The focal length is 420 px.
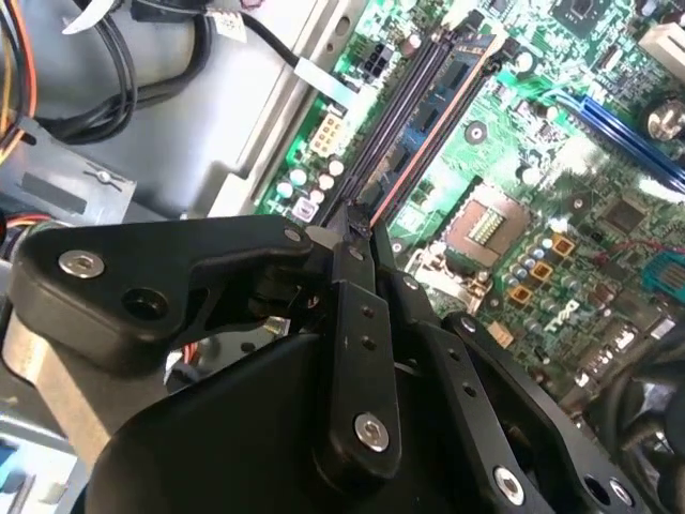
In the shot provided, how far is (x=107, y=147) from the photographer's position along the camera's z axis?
23.1cm

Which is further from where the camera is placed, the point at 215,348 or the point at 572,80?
the point at 215,348

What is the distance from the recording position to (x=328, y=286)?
10.9 centimetres

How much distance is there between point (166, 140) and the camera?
23.1 centimetres

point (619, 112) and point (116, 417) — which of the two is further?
point (619, 112)

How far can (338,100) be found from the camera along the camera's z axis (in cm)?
19.3

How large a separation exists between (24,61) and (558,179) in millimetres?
258

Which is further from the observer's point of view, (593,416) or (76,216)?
(593,416)

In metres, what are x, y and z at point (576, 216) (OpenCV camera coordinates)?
(0.136, -0.023, 0.243)

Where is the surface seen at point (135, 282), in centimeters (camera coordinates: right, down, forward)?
(-3.5, 0.4, 7.1)

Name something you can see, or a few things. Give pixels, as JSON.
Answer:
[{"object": "ram", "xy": [444, 97]}]

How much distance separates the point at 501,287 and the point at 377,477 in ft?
0.731

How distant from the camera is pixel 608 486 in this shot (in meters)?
0.078

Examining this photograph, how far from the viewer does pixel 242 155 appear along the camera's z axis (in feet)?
0.772

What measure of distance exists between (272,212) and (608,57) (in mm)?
189

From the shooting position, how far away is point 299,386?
0.075 meters

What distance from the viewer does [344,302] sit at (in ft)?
0.309

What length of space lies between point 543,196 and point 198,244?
0.685 feet
